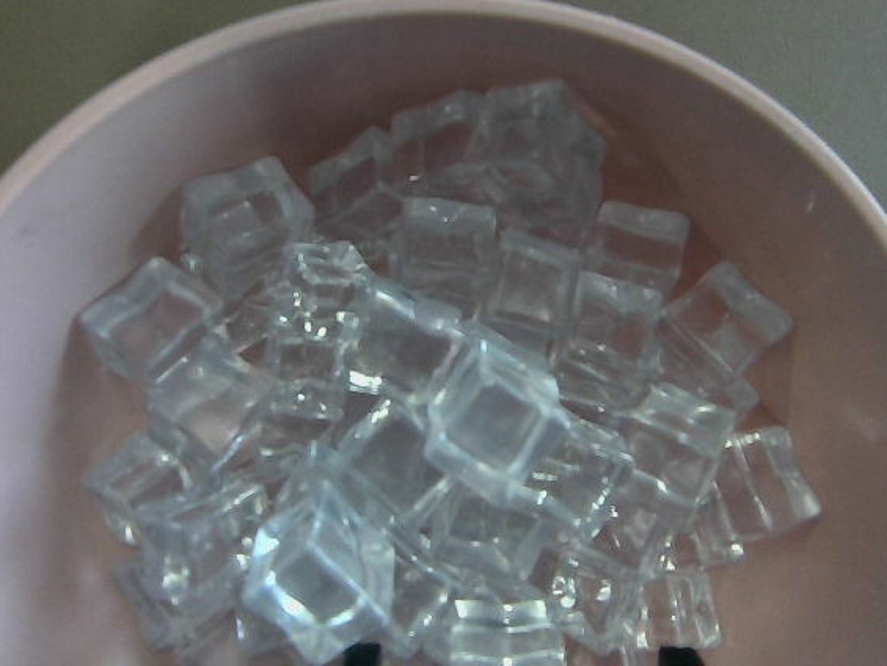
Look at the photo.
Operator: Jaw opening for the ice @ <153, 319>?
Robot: 2.8cm.
